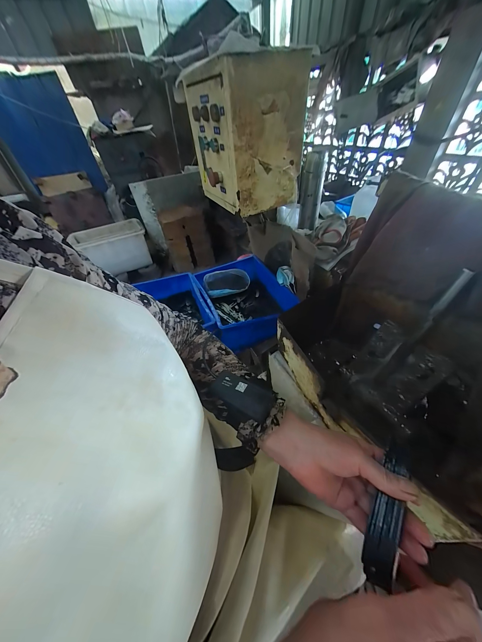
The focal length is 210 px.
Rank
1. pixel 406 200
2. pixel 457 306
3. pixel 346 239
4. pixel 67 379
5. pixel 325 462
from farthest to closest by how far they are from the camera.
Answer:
pixel 346 239 > pixel 406 200 > pixel 457 306 > pixel 325 462 > pixel 67 379

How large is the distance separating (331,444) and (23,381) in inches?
10.52

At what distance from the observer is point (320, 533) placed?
0.39 metres

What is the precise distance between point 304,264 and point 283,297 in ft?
0.66

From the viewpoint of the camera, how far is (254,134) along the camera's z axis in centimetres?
49.9

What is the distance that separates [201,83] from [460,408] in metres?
0.90

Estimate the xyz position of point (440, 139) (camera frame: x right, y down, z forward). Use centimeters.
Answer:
(169.8, -154.6, 181.6)

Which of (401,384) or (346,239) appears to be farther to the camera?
(346,239)

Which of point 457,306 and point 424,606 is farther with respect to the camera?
point 457,306

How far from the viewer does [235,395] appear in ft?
0.77

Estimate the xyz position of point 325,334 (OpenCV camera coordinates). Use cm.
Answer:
(24.9, 3.9, 63.1)

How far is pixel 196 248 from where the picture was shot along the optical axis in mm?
2174

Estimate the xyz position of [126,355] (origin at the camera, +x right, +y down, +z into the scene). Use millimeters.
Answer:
(-98, 29, 182)

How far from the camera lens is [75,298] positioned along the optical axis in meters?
0.17

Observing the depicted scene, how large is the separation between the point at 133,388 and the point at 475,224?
0.59 m

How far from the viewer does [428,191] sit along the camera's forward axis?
1.459 feet

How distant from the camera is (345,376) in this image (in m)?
0.58

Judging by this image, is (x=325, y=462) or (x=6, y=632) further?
(x=325, y=462)

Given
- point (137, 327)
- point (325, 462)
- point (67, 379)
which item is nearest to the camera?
point (67, 379)

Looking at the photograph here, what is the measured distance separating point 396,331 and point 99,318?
55.3 centimetres

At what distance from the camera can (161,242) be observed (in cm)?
231.7

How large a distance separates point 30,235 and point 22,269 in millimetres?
34

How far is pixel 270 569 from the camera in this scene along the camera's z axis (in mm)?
305
